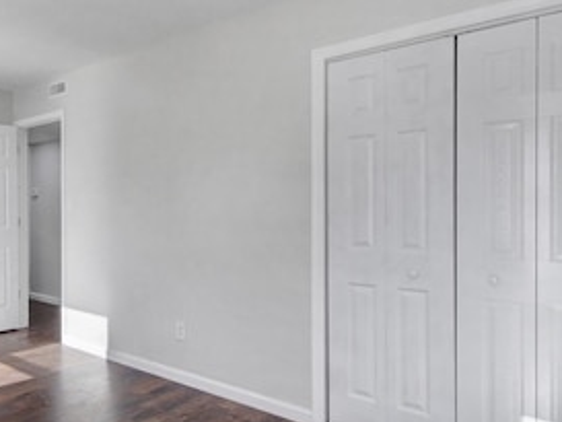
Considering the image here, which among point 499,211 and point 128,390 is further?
point 128,390

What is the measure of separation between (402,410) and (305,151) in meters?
1.47

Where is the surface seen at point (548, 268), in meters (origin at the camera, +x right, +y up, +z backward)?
(1.07, -0.25, -2.49)

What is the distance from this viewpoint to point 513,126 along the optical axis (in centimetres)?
254

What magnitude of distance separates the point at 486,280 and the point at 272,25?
183 cm

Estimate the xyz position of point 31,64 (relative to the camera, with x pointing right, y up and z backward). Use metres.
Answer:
(-2.16, 1.27, -3.79)

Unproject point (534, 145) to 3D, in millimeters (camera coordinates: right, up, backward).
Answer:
(1023, 288, -2501)

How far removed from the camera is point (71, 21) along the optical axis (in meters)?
3.01

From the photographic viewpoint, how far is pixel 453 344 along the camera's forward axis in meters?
2.67

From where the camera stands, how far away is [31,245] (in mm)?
6456

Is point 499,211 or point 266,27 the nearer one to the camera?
point 499,211

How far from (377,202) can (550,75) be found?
90cm

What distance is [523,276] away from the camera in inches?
99.7

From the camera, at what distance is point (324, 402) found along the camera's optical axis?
9.72 ft

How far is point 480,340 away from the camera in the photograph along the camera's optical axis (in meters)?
2.62

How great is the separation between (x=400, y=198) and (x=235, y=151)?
3.47ft

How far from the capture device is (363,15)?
9.30 ft

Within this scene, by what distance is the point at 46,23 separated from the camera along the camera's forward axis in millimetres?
2993

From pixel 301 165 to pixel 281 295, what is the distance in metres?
0.79

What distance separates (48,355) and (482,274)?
3.25m
